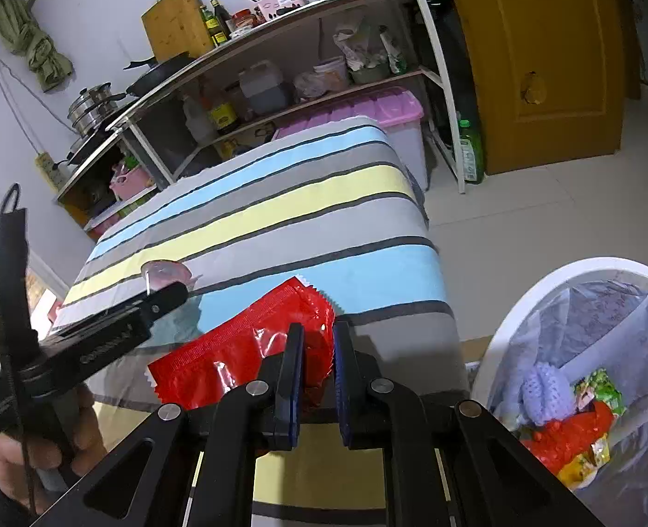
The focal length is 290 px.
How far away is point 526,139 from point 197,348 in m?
1.13

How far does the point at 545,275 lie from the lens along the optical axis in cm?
60.6

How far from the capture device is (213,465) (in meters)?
0.05

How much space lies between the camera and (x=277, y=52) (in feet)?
3.04

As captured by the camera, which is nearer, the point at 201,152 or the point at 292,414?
the point at 292,414

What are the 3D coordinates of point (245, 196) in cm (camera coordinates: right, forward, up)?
(-8.7, 30.3, 7.4)

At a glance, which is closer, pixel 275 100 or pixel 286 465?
pixel 286 465

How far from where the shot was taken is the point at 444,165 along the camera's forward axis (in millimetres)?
1034

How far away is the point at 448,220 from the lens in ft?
2.82

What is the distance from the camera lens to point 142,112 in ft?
2.64

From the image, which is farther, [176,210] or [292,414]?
[176,210]

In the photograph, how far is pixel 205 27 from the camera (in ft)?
2.54

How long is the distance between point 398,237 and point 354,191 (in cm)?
7.0

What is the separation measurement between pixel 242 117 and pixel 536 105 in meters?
1.16

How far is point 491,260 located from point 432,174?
1.530 feet

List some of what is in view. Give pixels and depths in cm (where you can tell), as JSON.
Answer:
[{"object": "bin", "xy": [549, 273]}, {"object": "red wrapper", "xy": [242, 352], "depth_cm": 12.4}]

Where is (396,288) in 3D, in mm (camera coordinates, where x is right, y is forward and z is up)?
(41, 158, -14)

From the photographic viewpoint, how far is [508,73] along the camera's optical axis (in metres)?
0.62
